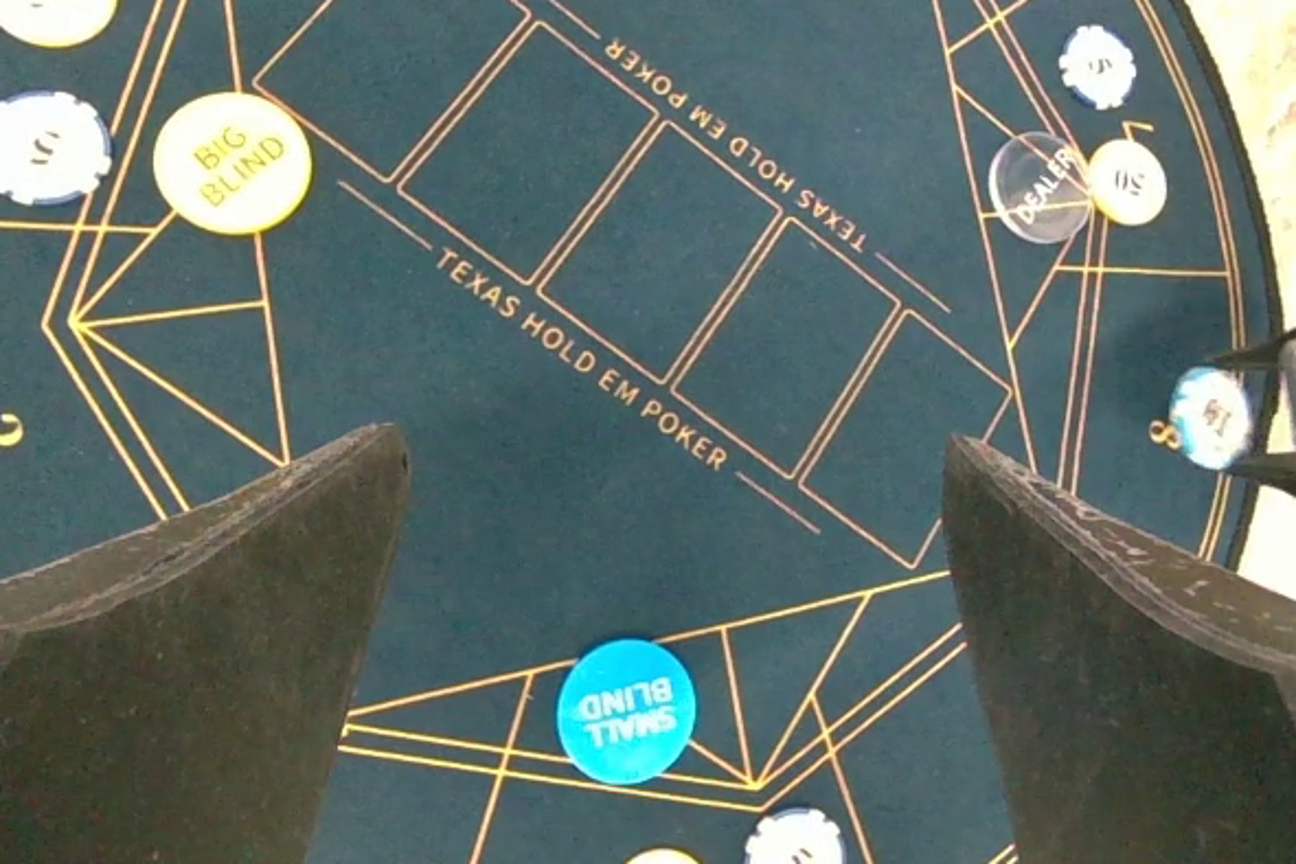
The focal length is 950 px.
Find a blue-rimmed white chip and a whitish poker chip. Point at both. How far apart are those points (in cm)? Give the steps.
Blue-rimmed white chip: pixel (1211, 415), depth ≈ 37.4 cm
Whitish poker chip: pixel (42, 134), depth ≈ 31.8 cm
Gap in the image plane ≈ 43.8 cm
Depth gap = 37.4 − 31.8 = 5.6 cm
Distance = √(gap in the image plane² + depth gap²) = √(43.8² + 5.6²) = 44.2 cm
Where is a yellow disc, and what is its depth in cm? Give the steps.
Pixel: (235, 163)
Opposite edges: (233, 93), (233, 233)
Size in the image = 233 − 93 = 140 px
True size ≈ 5.1 cm
Depth = focal length × true size / size in the image = 950 × 5.1 / 140 = 34.6 cm
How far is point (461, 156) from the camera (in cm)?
35.7
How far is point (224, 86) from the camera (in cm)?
33.7
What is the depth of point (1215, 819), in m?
0.070
